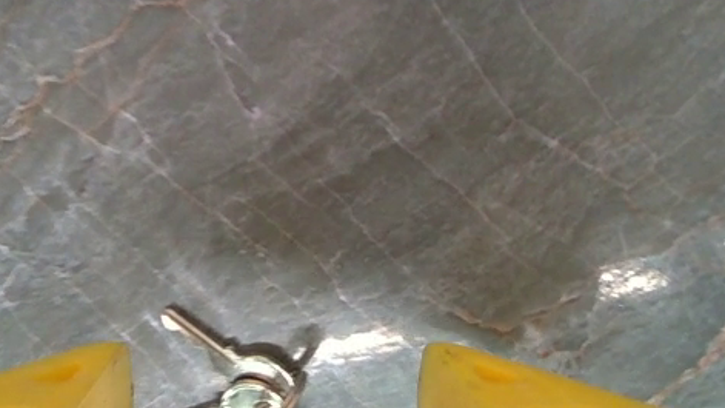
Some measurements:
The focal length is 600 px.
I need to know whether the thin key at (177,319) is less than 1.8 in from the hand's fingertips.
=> yep
